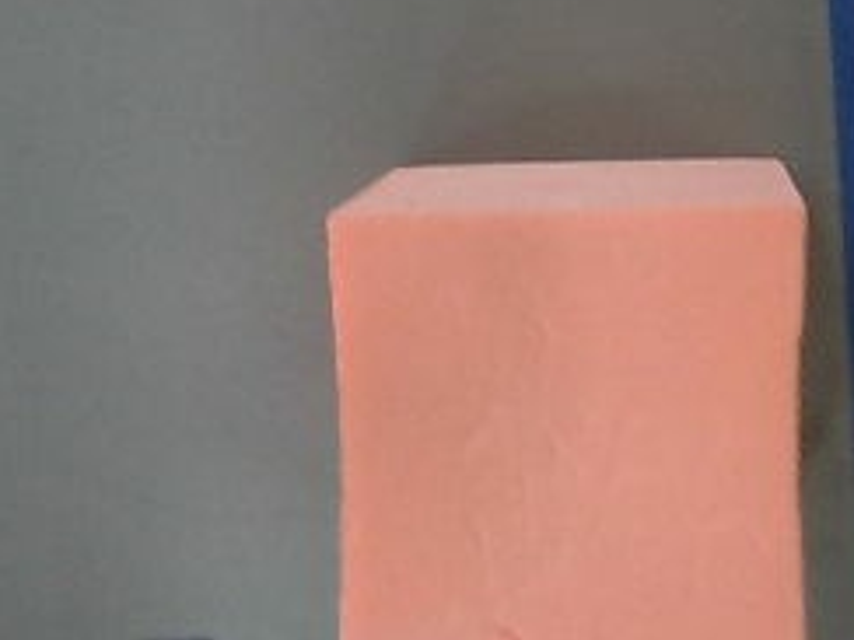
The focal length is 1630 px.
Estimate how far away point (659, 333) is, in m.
0.204
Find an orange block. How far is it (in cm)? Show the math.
Position in the image: (565, 337)
Edge pixels: (342, 418), (797, 413)
Apparent size = sqrt((797 - 342)^2 + (418 - 413)^2) = 455 px
Physical size ≈ 5.8 cm
Depth = focal length * physical size / apparent size = 1630 * 5.8 / 455 = 20.8 cm
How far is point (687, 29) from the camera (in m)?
0.260
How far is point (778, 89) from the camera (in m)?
0.260
